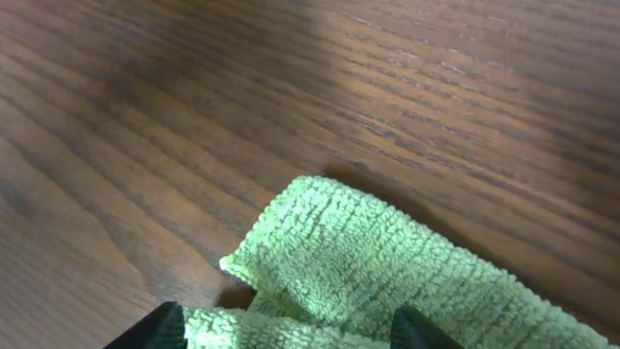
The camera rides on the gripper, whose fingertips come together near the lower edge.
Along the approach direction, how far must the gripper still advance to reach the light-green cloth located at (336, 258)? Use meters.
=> 0.026 meters
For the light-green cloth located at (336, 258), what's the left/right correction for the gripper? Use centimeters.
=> 1.5 centimeters right
